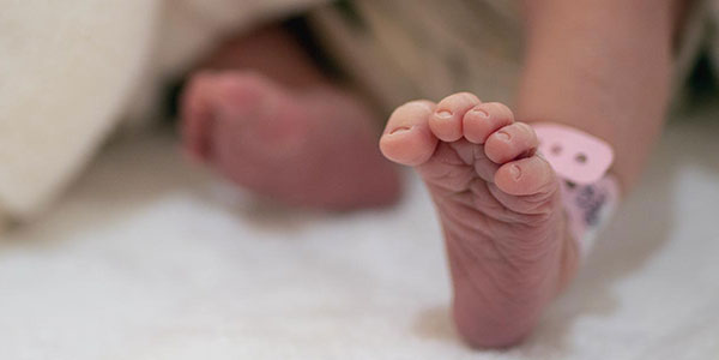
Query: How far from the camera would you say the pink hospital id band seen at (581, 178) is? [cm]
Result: About 29.8 cm
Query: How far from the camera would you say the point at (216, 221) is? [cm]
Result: About 38.8 cm
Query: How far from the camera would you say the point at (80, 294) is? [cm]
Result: About 33.6 cm
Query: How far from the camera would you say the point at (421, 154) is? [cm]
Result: About 25.5 cm
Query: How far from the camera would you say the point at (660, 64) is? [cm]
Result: About 32.2 cm
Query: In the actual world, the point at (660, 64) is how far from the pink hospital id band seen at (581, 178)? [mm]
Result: About 53 mm
